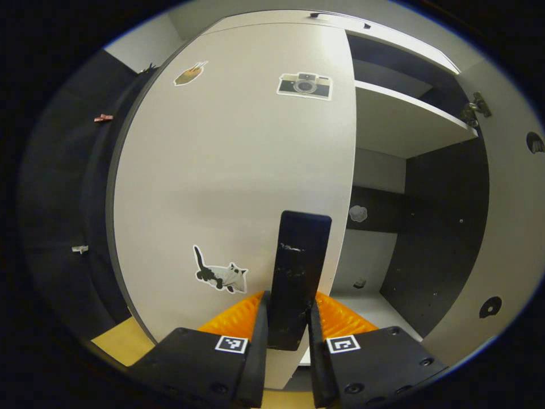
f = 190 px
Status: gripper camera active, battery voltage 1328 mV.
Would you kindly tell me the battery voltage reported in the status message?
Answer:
The reported battery voltage is 1328 mV.
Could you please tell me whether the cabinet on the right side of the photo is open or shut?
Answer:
It is open.
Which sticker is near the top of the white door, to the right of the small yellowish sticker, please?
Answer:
A camera sticker is to the right of the small yellowish one.
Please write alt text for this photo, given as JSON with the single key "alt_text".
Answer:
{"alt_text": "Fisheye view of a robot gripper in front of a white cabinet door decorated with stickers, with open shelving to the right."}
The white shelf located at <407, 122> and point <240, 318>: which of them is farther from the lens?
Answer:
the white shelf located at <407, 122>
